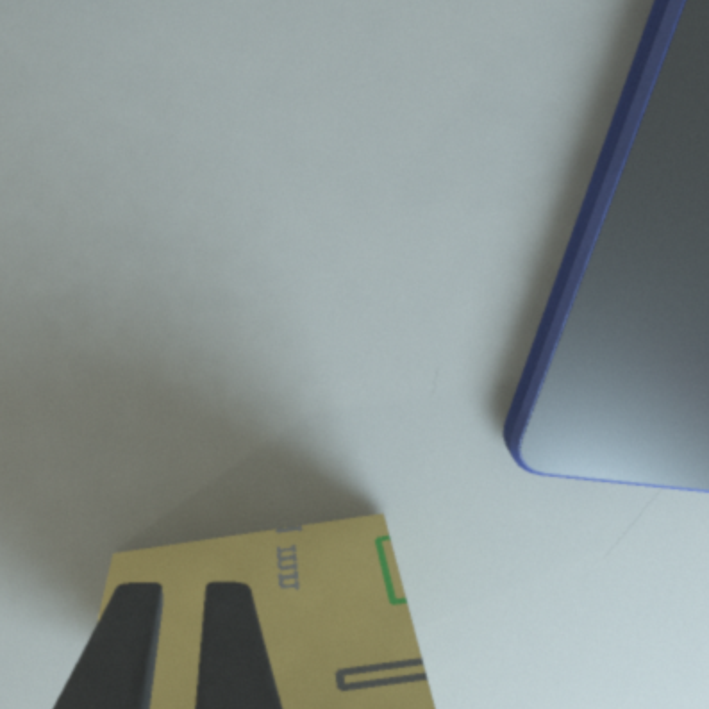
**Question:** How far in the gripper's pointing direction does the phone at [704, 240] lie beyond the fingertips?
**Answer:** 5.1 centimeters

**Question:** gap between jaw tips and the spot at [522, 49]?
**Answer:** 11.2 centimeters

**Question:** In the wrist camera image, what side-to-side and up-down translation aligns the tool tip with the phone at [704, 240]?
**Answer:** right 9.9 centimeters, up 3.9 centimeters

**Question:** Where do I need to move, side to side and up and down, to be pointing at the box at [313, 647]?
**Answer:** right 2.3 centimeters, down 3.7 centimeters

